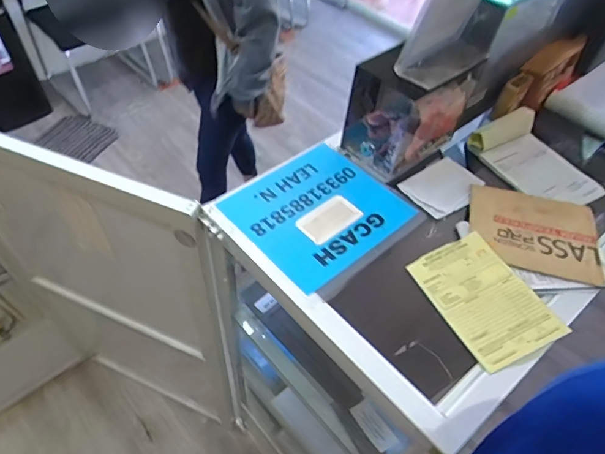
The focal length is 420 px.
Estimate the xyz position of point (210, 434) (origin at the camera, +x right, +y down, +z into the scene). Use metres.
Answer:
(-0.295, 0.665, 1.302)

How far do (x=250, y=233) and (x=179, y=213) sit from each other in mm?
100

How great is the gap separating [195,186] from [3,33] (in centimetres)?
106.6

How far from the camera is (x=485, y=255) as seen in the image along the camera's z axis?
535mm

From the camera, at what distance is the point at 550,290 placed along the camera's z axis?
52.5 cm

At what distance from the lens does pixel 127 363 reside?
127.6cm

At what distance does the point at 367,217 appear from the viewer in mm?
582

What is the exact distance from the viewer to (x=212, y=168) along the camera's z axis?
1.442 meters

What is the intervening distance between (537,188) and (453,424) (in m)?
0.428

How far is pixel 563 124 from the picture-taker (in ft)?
2.545

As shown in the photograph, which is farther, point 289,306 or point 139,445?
point 139,445

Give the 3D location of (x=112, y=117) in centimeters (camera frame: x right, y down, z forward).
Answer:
(-100.0, -57.5, 218.7)

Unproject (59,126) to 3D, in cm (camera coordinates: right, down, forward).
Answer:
(-127.4, -52.6, 215.0)

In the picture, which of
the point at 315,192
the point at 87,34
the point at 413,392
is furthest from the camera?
the point at 87,34

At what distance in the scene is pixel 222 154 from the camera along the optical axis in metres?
1.451

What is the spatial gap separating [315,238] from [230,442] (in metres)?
1.027

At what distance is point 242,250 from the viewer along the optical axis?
1.737 feet

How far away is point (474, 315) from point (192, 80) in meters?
1.176

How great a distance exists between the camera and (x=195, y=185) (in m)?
1.929

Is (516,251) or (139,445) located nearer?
(516,251)

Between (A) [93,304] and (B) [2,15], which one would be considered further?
(B) [2,15]

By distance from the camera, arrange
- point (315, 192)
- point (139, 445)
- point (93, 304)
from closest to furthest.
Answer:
point (315, 192), point (93, 304), point (139, 445)

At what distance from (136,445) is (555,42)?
1462mm
